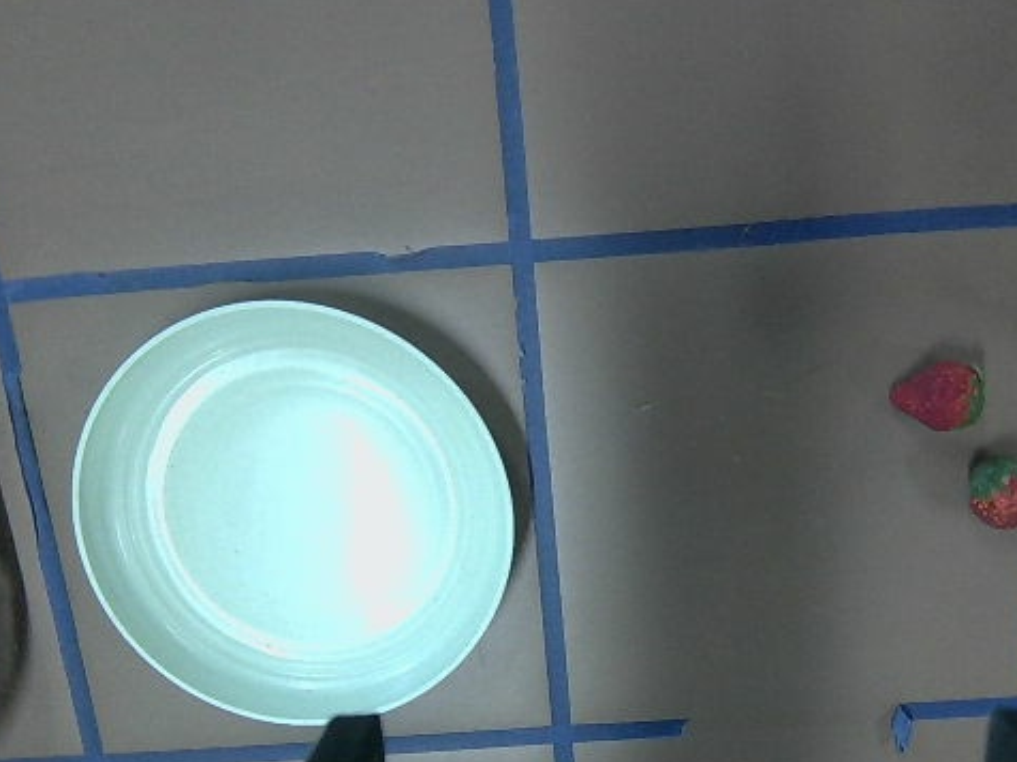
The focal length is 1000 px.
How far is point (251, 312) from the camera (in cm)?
43.1
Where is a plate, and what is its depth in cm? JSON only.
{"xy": [291, 502], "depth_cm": 46.3}
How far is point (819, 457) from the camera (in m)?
0.463
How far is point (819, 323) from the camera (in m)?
0.446
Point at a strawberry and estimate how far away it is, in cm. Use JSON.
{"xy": [943, 395], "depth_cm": 42.9}
